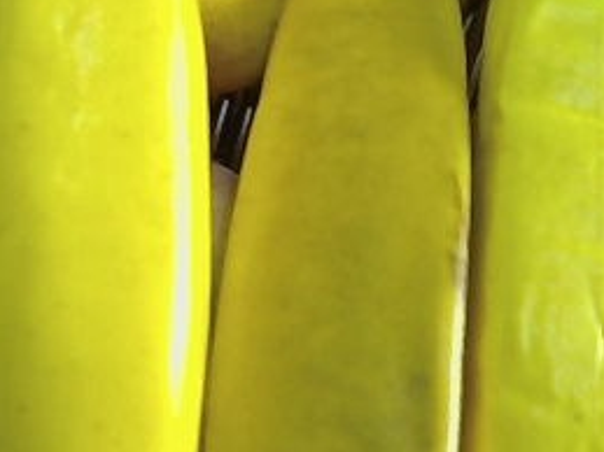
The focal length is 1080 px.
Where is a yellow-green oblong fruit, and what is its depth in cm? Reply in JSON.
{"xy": [336, 369], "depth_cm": 15.3}
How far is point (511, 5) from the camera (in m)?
0.186
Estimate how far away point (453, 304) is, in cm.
15.7
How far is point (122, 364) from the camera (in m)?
0.147
